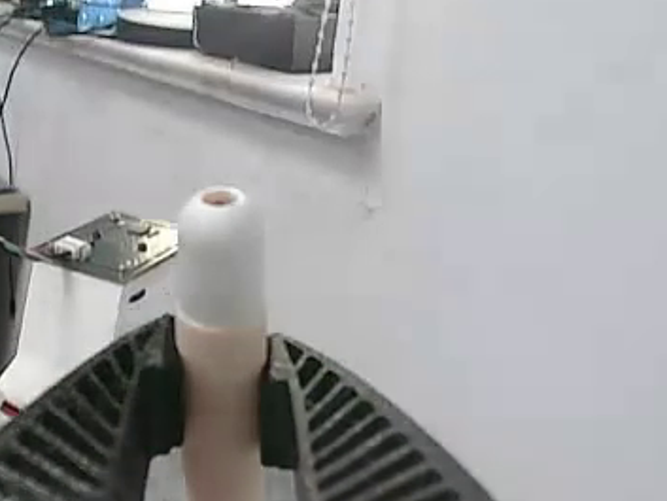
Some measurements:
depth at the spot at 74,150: 1.02 meters.
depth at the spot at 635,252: 0.53 meters.
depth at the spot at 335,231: 0.71 meters.
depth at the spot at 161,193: 0.89 meters.
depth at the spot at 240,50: 0.76 meters.
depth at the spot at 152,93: 0.88 meters.
